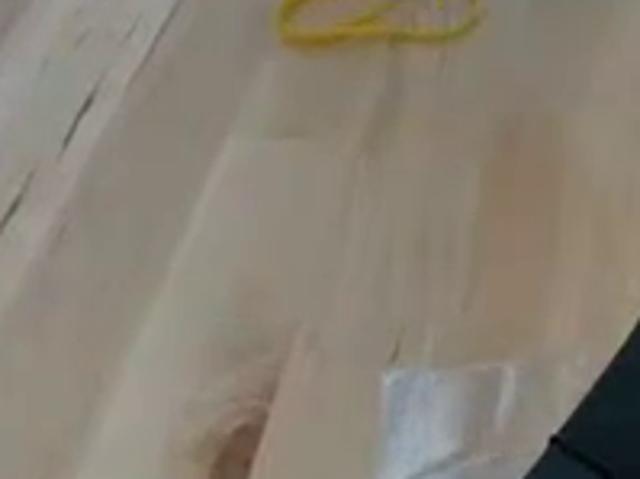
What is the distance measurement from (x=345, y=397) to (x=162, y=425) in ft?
0.15

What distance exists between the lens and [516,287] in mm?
284

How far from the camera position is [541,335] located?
272mm

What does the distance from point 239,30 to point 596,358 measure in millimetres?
188

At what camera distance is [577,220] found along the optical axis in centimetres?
29.2

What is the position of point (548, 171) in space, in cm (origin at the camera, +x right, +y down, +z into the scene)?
(6.8, -2.0, 30.6)

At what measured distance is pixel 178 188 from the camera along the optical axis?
34.2 cm

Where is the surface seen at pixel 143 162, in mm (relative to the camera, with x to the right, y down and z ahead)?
(-53, -25, 354)

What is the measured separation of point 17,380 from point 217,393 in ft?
0.19

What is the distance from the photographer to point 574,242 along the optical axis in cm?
28.8

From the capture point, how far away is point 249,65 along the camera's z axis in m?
0.37

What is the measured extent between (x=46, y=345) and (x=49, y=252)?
0.113ft

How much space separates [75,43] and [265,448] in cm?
19.2

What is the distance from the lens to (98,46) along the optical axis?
15.69 inches

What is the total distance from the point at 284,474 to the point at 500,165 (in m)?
0.11

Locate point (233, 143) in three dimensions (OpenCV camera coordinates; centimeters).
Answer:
(-2.5, -3.1, 34.9)

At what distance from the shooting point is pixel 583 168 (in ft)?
0.99

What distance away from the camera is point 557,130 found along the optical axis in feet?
1.04
